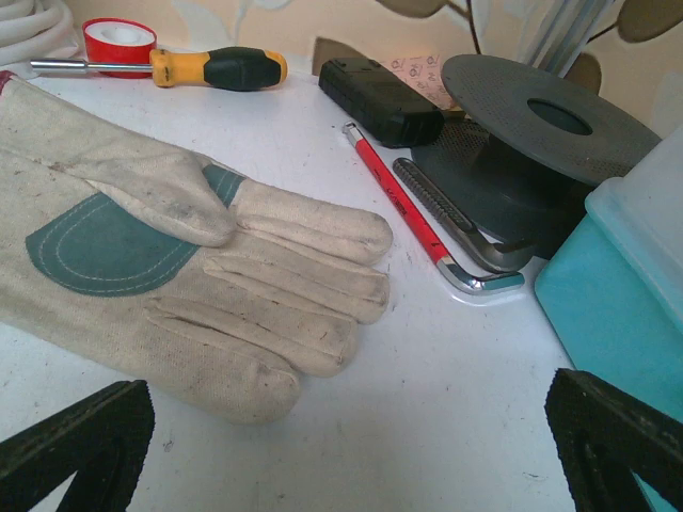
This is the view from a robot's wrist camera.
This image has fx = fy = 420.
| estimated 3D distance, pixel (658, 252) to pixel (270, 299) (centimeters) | 18.1 |
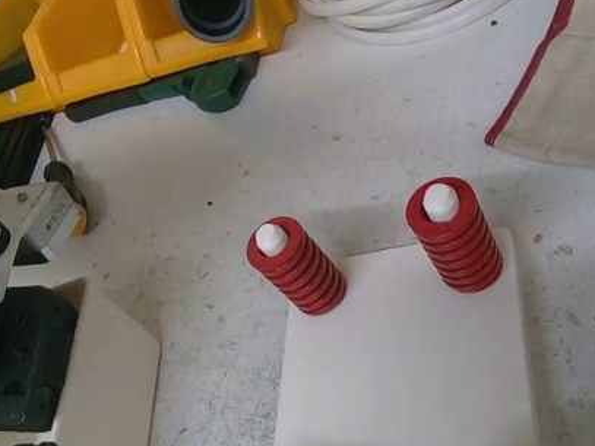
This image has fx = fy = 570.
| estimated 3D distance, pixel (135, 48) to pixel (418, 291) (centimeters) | 33.9 |
